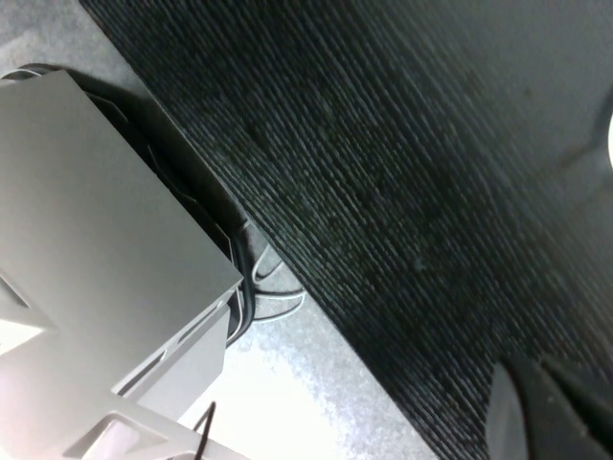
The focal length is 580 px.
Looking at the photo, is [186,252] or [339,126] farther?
[186,252]

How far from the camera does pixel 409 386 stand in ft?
1.252

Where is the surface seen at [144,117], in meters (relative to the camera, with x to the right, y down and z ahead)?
(-0.310, -0.241, 1.163)

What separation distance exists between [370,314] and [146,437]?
0.203 meters

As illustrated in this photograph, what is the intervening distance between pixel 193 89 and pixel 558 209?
0.787 feet

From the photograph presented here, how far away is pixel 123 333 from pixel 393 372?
420 mm

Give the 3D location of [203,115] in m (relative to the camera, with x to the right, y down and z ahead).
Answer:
(-0.058, -0.075, 0.354)

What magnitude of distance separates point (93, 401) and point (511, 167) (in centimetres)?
41.8

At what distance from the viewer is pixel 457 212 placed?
36.7 cm

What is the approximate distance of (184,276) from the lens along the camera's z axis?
874 millimetres

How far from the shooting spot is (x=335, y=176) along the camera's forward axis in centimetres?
36.2

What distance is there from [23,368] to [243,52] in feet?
1.277

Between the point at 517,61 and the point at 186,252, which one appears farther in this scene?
the point at 186,252

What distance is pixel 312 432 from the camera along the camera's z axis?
1.237m

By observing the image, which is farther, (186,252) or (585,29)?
(186,252)

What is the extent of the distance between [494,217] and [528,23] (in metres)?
0.119

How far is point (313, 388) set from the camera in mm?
1220

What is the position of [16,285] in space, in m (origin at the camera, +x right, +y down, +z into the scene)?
(-0.294, 0.050, 0.607)

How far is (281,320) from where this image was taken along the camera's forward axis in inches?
47.07

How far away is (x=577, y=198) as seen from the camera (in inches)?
14.54

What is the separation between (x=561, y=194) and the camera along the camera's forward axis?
1.209 ft
